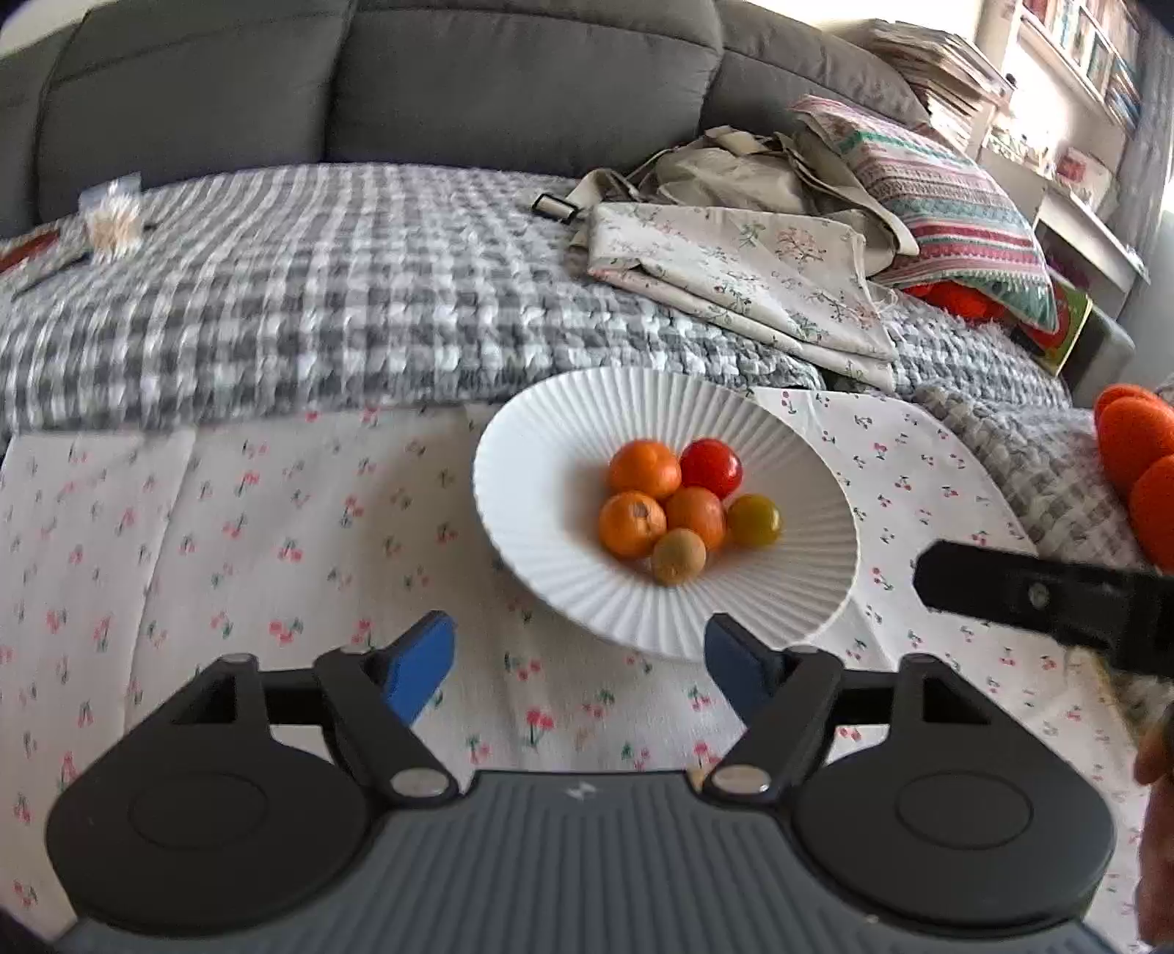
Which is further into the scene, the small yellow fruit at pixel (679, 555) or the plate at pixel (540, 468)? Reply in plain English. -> The plate is further.
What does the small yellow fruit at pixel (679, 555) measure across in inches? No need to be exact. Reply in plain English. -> Close to 1 in.
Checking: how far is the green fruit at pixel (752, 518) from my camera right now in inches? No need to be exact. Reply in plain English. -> About 11 in.
